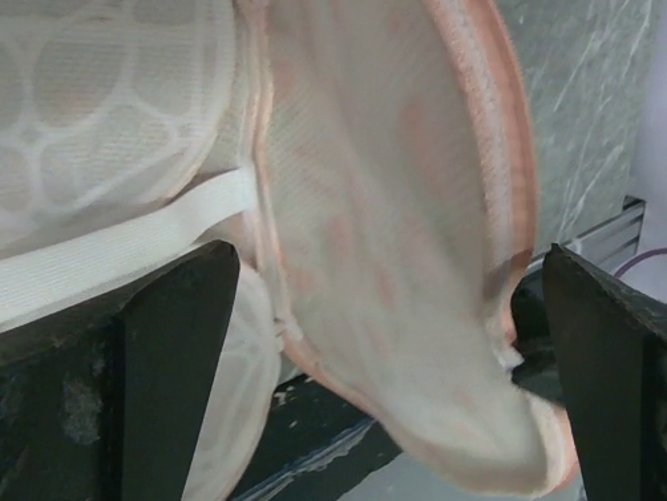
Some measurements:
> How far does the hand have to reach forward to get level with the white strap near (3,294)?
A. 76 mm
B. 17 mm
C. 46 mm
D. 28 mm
B.
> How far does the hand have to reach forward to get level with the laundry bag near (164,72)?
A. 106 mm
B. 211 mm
A.
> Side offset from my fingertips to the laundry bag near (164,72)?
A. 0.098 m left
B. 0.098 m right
A.
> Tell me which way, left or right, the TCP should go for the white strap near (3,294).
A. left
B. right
A.
